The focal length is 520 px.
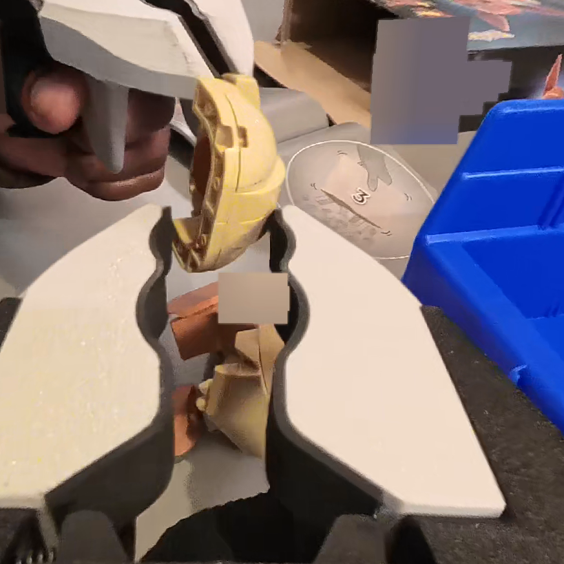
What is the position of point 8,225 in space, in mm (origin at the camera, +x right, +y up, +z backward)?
(-165, 35, -295)

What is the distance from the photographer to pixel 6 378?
0.246 ft

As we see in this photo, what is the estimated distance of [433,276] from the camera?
0.20m

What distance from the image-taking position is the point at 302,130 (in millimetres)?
409

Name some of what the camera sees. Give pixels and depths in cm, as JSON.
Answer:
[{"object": "tan curved shell", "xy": [234, 176], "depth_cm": 11.3}]

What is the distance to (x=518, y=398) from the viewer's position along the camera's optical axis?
83 millimetres

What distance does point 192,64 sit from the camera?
126mm

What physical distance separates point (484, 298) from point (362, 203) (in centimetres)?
17.1

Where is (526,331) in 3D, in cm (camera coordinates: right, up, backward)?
(7.6, -1.4, -17.6)

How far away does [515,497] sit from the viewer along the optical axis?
7.0 centimetres

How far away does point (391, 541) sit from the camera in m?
0.07

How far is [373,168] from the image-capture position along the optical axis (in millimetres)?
368
